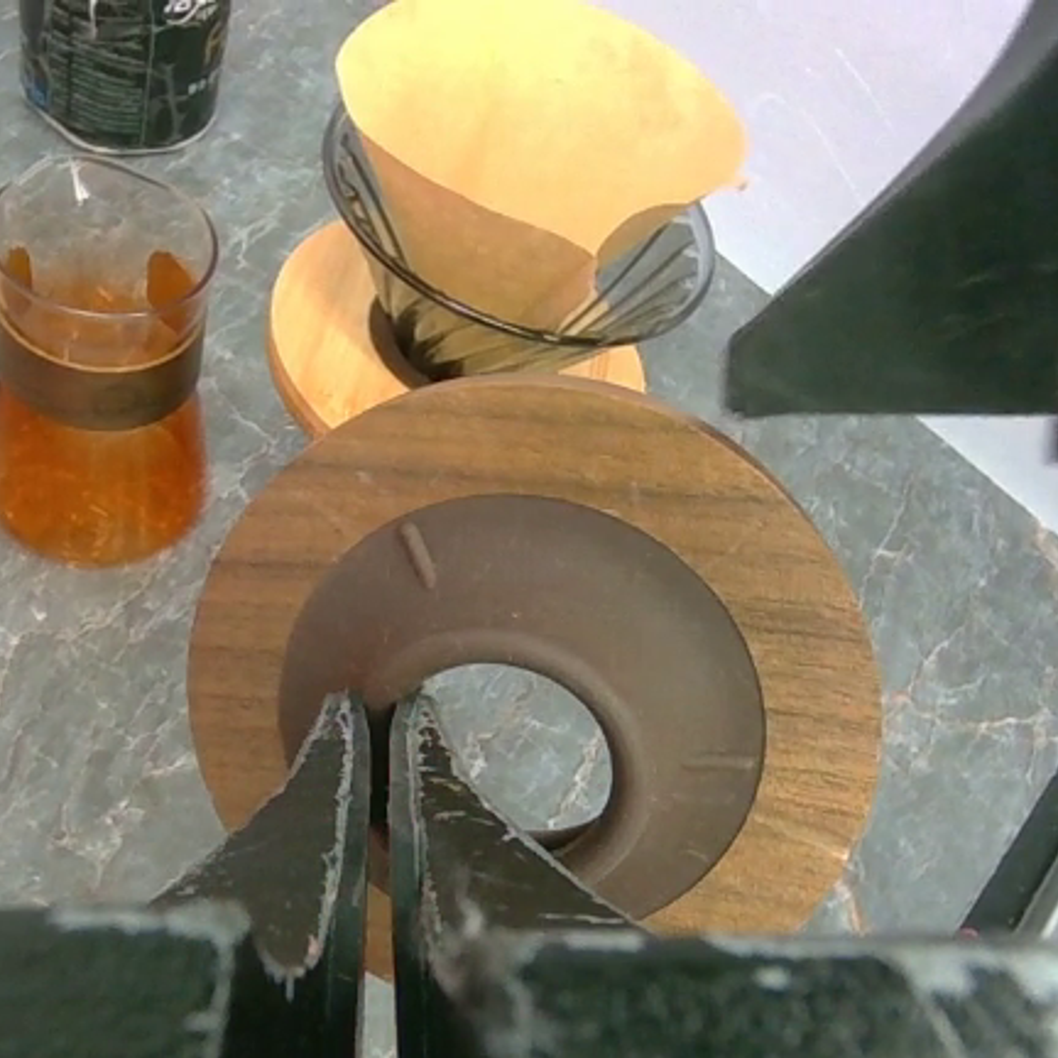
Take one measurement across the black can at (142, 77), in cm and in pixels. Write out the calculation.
Real span ≈ 9.5 cm
Endpoints: (23, 77), (216, 77)
Apparent span = 216 − 23 = 193 px
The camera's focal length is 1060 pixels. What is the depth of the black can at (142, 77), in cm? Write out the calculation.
Distance = focal length × real span / apparent span = 1060 × 9.5 / 193 = 52.2 cm
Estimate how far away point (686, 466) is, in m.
0.13
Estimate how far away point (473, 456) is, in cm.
14.1
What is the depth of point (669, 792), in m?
0.14
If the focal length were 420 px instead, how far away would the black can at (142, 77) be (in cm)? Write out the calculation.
Distance = focal length × real span / apparent span = 420 × 9.5 / 193 = 20.7 cm
